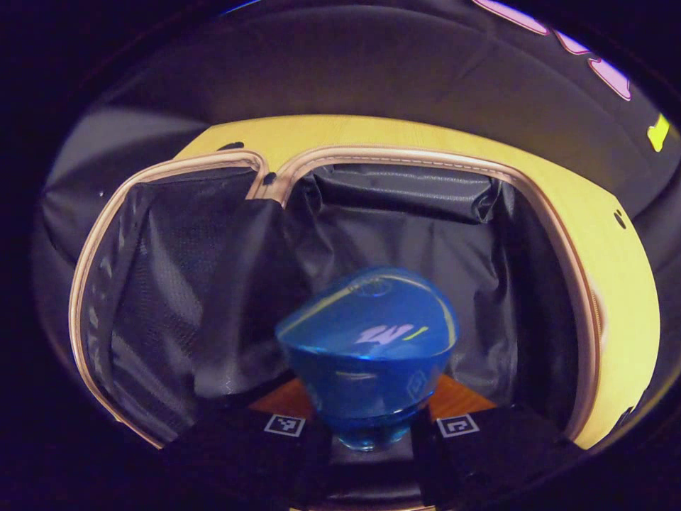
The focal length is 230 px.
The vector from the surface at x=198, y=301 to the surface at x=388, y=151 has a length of 188 mm.
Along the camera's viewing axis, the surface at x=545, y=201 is 119 mm out.
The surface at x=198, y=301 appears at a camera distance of 130 mm.
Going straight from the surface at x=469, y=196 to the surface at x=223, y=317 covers 212 mm.
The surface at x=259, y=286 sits 127 mm from the camera.
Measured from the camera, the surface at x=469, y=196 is 172 mm away.
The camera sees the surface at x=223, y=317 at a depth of 106 mm.
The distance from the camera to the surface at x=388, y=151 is 160 mm.
